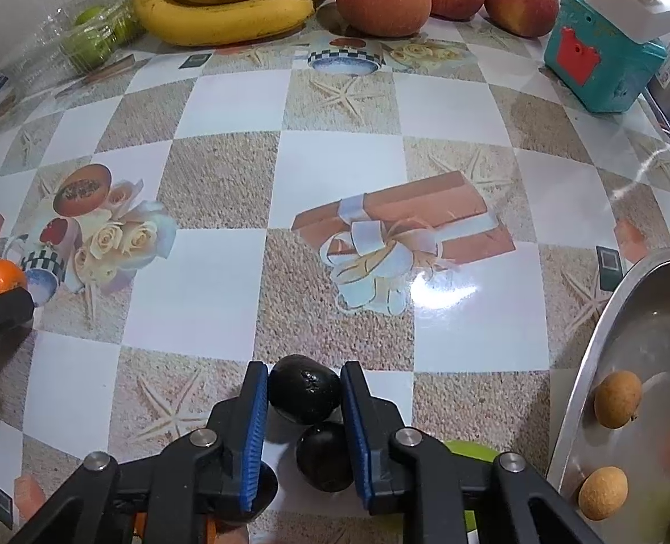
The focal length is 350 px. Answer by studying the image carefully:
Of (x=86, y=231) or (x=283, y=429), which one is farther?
(x=86, y=231)

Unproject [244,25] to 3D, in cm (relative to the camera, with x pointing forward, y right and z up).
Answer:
(20.9, -6.3, 18.7)

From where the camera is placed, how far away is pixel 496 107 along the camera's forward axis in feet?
0.627

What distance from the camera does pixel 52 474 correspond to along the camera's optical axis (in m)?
0.112

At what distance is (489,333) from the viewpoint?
14.0 cm

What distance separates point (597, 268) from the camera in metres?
0.149

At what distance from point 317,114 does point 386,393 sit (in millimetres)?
152

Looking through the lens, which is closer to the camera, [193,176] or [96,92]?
[193,176]

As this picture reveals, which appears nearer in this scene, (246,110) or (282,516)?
(282,516)

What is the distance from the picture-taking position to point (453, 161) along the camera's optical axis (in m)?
0.173

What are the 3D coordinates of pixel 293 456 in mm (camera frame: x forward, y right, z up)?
(123, -15, -73)

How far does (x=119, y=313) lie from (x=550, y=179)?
24.3cm

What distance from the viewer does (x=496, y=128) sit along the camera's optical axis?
18.3 centimetres

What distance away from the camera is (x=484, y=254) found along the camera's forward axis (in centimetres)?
15.3

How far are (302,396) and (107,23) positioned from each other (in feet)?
1.126

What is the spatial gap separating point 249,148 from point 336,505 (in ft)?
0.582

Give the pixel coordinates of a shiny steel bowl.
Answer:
(644, 301)

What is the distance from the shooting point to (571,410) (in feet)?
0.315
